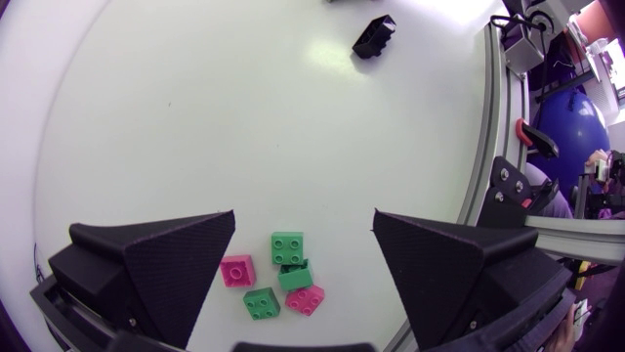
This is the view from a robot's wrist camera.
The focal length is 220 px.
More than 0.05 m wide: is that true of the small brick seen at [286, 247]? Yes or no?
no
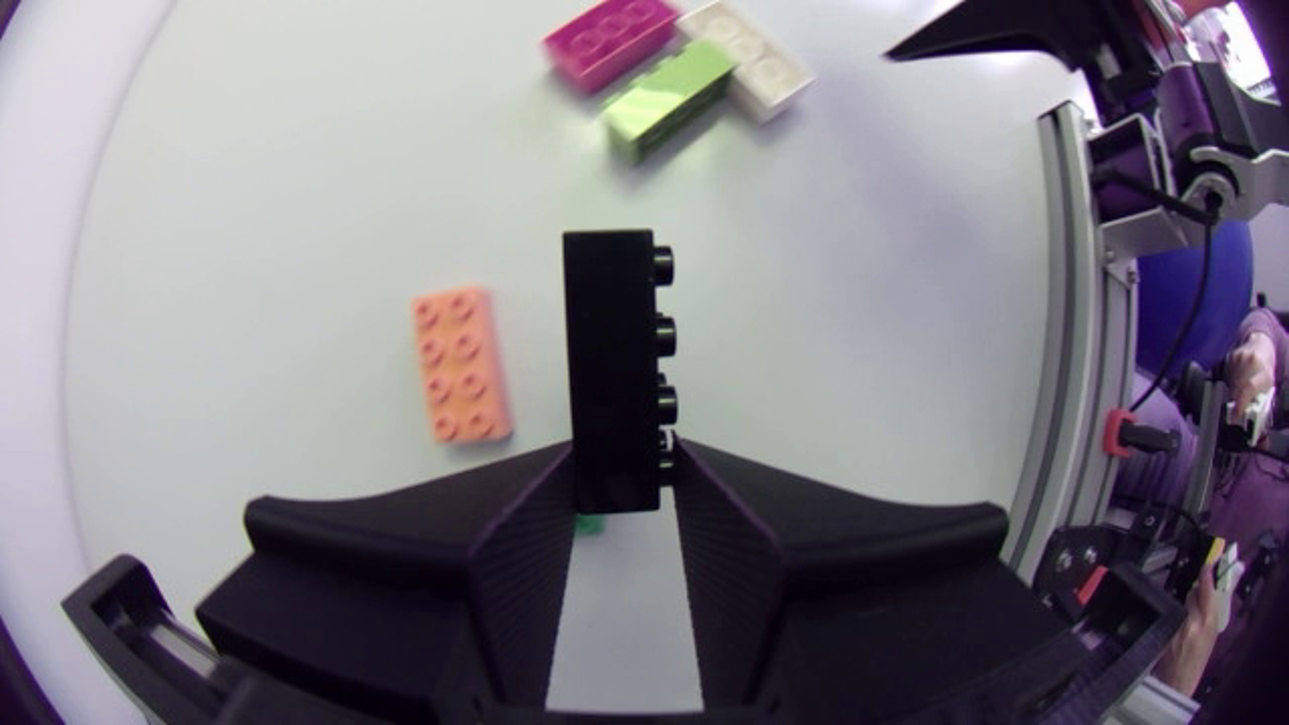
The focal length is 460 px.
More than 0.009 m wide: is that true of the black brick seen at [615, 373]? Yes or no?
yes
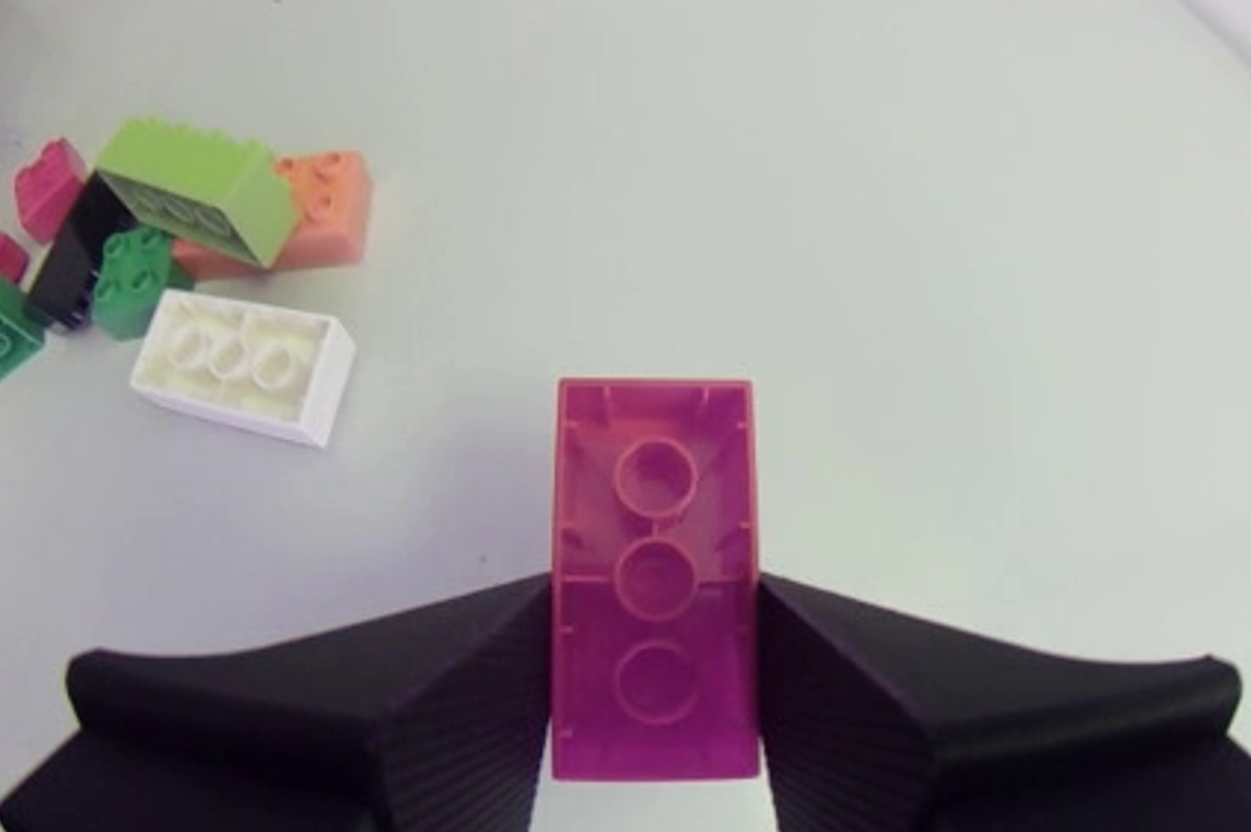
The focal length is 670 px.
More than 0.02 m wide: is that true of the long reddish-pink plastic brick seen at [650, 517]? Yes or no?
yes
